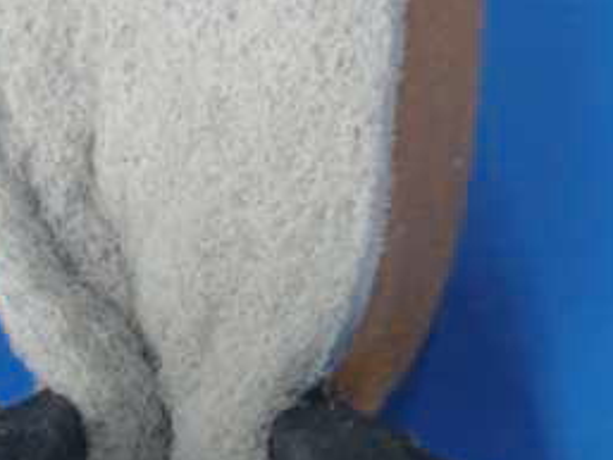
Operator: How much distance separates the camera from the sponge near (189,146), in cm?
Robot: 15.5 centimetres
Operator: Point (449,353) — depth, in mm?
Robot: 176 millimetres
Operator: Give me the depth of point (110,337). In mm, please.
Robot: 155 millimetres
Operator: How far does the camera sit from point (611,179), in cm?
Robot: 18.0 centimetres
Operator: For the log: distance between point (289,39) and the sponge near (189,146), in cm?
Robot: 1.4 centimetres
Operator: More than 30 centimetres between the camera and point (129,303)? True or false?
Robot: False
